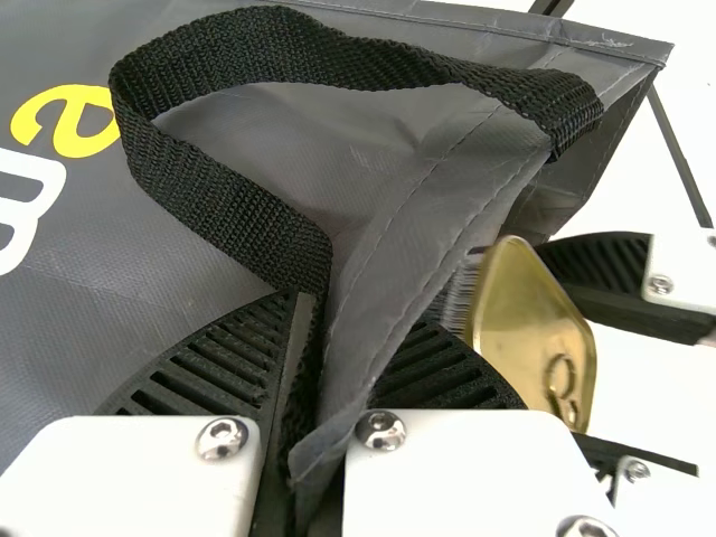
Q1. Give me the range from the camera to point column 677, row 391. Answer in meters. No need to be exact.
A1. It's 0.38 meters away.

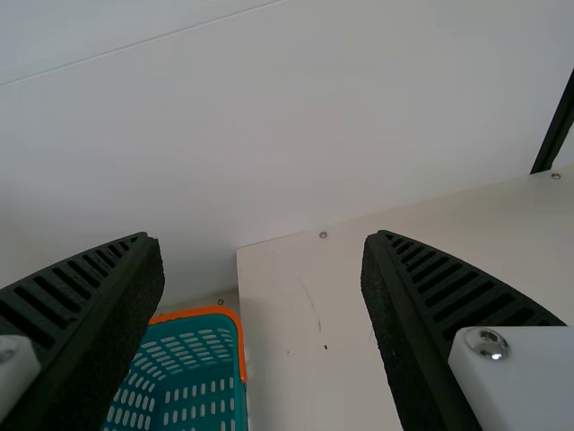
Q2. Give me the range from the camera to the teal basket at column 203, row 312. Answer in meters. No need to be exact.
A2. It's 0.57 meters away.

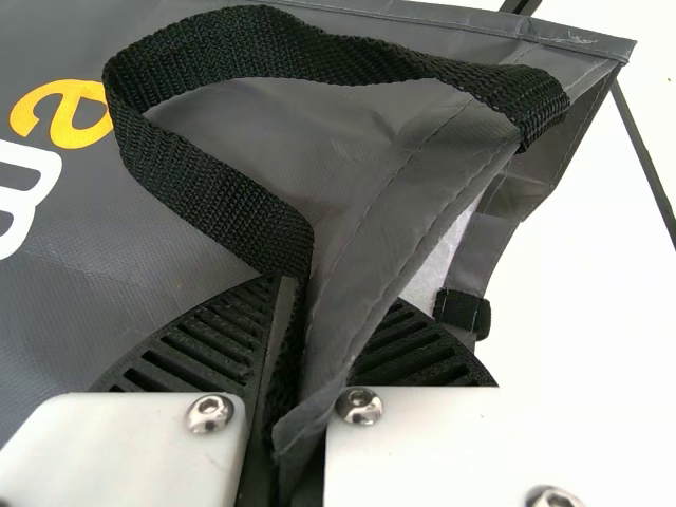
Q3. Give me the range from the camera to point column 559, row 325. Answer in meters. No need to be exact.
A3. It's 0.38 meters away.

